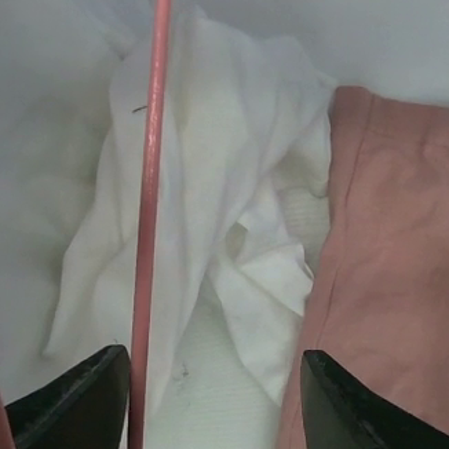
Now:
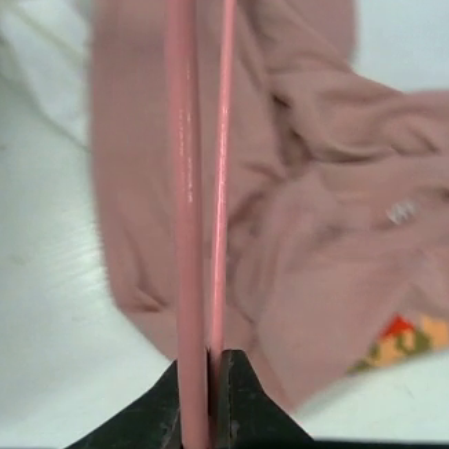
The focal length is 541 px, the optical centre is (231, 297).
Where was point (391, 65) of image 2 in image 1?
out of view
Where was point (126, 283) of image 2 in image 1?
out of view
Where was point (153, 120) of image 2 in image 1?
hidden
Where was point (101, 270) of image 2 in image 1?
out of view
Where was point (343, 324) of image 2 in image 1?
out of view
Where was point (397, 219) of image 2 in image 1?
out of view
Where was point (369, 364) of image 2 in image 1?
out of view
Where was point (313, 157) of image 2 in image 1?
out of view
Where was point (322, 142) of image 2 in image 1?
out of view
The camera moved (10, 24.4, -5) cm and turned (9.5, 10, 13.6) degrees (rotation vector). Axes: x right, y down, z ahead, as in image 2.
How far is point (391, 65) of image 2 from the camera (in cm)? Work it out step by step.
Match in image 1: out of view, so can't triangulate
Depth by eye ≈ 43.7 cm
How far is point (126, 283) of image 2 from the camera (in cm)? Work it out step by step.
Match in image 1: out of view, so can't triangulate
Depth by eye ≈ 38.3 cm
